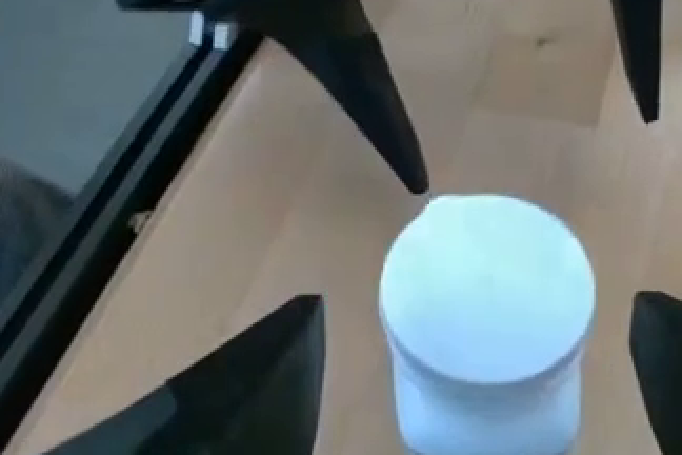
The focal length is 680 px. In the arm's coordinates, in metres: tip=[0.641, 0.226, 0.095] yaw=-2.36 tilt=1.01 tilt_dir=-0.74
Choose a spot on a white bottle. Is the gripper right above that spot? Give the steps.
White bottle: at (487, 272)
Where the gripper would land: (491, 328)
Gap right in the picture ≈ 0.000 m
Gap up in the picture ≈ 0.006 m
Picture right, in the arm's axes = (cos(yaw), sin(yaw)) = (cos(-2.36), sin(-2.36)) = (-0.710, -0.704)
Picture up, in the arm's axes = (-sin(yaw), cos(yaw)) = (0.704, -0.710)
Move = gap right · picture right + gap up · picture up = 0.000 · (-0.710, -0.704) + 0.006 · (0.704, -0.710) = (0.004, -0.004) m
Goal = tip + move = (0.641, 0.226) + (0.004, -0.004) = (0.645, 0.222) m
Length of the move = √(0.004² + (-0.004)²) = 0.006 m
Lined up (within 0.02 m)? 0.006 < 0.02, so yes
